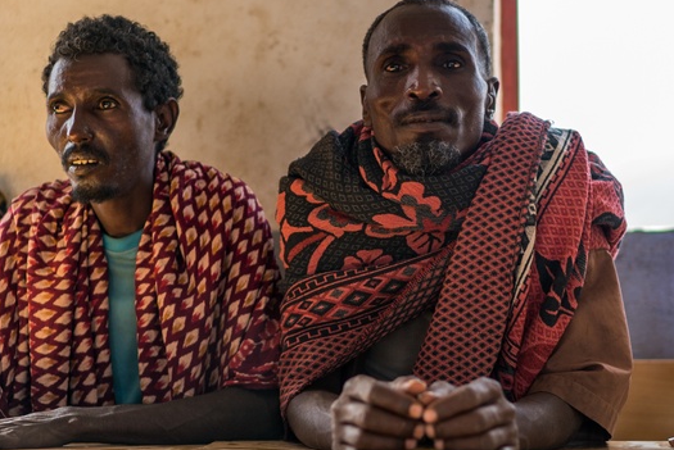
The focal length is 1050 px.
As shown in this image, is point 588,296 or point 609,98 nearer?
point 588,296

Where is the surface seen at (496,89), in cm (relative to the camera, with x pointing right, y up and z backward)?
(52, 45, -342)

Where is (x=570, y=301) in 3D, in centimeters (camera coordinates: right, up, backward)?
(62, -21, -276)

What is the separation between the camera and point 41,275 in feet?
10.7

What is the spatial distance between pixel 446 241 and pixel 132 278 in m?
1.04

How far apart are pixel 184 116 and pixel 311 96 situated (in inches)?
19.0

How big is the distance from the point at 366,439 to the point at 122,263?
1.41 meters

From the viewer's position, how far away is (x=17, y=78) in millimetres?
4081

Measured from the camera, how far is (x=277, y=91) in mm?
3876

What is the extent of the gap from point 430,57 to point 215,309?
1.00 metres

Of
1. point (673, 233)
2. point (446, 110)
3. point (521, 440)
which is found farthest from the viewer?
point (673, 233)

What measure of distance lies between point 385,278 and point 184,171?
845 mm

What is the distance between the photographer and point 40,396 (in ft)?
10.6

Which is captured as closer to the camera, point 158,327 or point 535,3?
point 158,327

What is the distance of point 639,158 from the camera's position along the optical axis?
3.96m

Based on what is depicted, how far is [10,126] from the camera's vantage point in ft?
13.4

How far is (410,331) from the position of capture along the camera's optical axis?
2.97 meters

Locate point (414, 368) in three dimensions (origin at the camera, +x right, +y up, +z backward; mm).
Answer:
(213, -396, -2894)

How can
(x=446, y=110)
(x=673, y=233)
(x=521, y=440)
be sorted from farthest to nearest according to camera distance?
1. (x=673, y=233)
2. (x=446, y=110)
3. (x=521, y=440)

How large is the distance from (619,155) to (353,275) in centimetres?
154

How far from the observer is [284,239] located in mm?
3094

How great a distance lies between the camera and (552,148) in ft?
9.73

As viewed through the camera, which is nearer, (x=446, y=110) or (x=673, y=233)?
(x=446, y=110)
